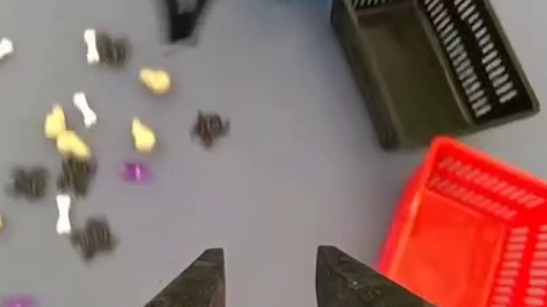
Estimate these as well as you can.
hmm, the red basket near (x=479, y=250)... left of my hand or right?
right
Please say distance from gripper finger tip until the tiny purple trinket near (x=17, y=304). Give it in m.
approx. 0.25 m
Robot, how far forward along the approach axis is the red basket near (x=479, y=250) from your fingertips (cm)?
approx. 21 cm
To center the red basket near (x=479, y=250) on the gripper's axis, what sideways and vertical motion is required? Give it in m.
right 0.19 m, down 0.10 m
